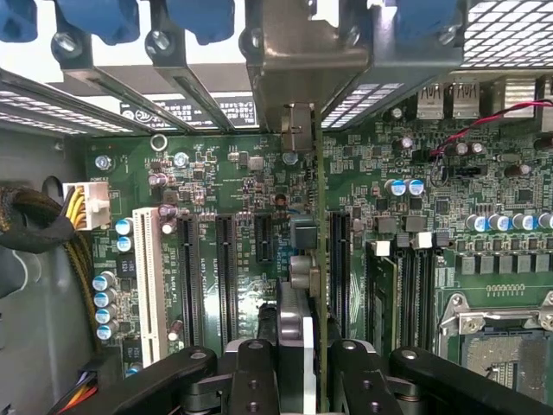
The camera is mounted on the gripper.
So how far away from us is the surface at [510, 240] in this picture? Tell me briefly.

Estimated at 18.9 cm.

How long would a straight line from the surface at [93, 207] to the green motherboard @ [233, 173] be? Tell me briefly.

I'd say 7.1 cm.

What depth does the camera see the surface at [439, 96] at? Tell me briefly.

I'd estimate 16.5 cm.

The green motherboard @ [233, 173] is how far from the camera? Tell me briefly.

Roughly 18.3 cm from the viewpoint.

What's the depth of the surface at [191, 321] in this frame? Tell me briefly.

About 18.8 cm.

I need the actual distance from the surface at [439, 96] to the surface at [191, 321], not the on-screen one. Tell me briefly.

About 17.4 cm apart.

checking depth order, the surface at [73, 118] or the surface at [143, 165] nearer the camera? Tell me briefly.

It's the surface at [73, 118].

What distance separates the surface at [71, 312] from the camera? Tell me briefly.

Roughly 17.6 cm.

